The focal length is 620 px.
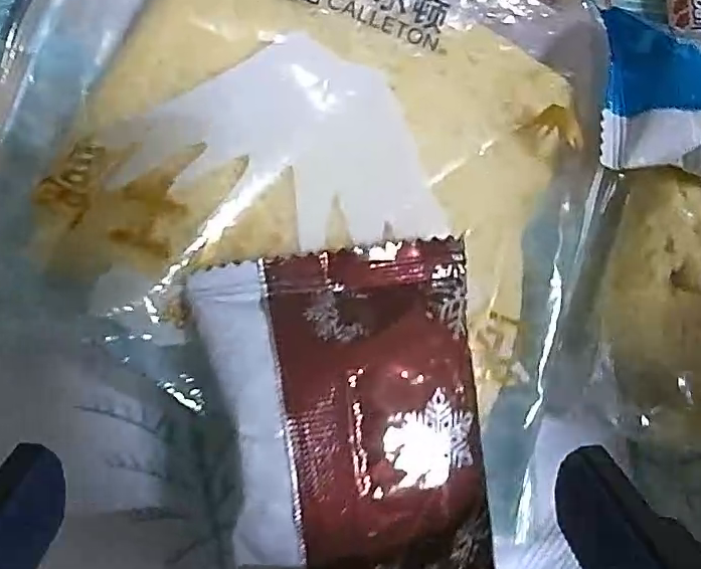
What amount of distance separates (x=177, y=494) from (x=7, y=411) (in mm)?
43

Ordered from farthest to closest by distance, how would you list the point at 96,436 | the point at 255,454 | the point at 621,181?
the point at 621,181, the point at 96,436, the point at 255,454

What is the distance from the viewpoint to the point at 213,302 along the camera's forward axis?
11.0 centimetres

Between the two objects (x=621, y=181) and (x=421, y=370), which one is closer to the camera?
(x=421, y=370)

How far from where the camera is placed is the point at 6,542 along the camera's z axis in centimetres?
7.8

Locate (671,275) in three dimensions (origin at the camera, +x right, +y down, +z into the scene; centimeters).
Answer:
(8.0, -0.2, 13.9)

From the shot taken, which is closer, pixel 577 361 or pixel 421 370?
pixel 421 370

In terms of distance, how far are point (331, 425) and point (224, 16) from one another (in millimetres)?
84

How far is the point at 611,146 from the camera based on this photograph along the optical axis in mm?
139

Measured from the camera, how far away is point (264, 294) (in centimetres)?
11.0

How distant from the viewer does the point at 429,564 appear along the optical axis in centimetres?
10.6

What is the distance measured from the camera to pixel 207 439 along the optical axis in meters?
0.127

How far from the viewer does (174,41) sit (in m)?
0.115

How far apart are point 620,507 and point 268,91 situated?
9.9cm

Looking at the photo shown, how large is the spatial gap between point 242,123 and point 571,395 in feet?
0.324

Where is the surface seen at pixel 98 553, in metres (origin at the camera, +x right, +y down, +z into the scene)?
(-0.055, 0.060, 0.120)

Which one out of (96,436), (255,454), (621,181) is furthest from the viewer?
(621,181)

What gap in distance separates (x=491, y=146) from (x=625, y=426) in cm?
7.7

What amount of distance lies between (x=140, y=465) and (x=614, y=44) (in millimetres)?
157

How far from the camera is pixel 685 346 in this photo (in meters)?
0.137

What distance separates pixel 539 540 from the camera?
13.5 cm

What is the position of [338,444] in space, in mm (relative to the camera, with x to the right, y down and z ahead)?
(-2, 28, 107)

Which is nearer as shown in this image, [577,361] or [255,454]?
[255,454]
